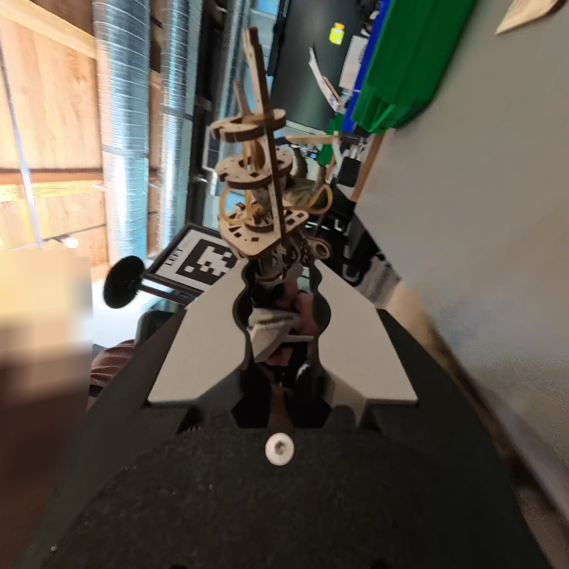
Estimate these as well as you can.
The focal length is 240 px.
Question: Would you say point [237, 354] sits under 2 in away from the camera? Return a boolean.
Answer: False

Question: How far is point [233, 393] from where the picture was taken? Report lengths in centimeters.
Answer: About 7.1 cm

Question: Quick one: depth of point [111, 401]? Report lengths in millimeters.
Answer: About 62 mm

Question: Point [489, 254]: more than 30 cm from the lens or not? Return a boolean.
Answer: False

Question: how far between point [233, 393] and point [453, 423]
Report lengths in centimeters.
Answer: About 5.7 cm

